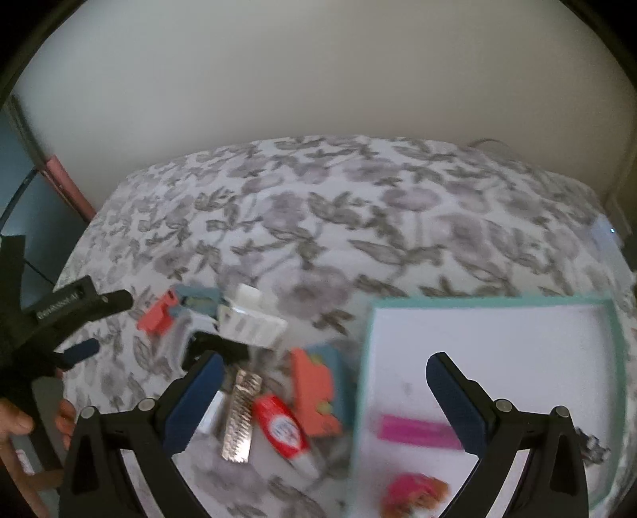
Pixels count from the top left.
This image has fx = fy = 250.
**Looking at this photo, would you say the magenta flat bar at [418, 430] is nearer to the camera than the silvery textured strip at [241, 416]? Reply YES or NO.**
YES

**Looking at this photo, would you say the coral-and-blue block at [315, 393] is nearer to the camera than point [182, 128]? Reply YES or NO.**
YES

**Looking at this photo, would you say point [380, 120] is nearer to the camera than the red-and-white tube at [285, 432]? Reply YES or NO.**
NO

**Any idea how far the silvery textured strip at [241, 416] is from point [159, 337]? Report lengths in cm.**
I'd say 15.2 cm.

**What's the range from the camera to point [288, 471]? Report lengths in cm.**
15.4 cm or so.

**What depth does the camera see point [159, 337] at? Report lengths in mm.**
Around 239 mm.

